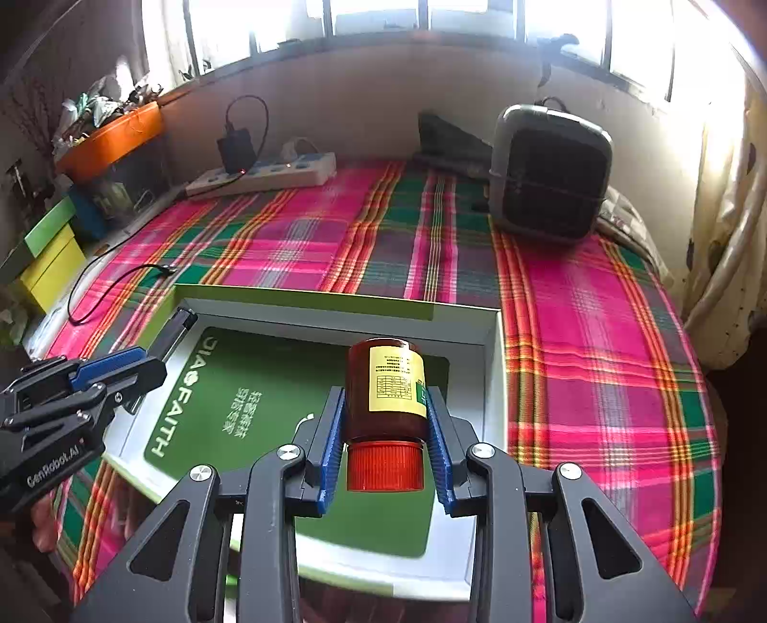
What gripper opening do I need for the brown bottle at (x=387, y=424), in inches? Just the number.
1.1
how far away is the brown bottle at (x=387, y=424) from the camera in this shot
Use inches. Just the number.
3.6
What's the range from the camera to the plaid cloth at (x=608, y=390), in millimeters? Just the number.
156
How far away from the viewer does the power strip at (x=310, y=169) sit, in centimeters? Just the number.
34.9
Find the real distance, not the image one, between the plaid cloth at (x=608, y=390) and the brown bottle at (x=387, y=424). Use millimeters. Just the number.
169
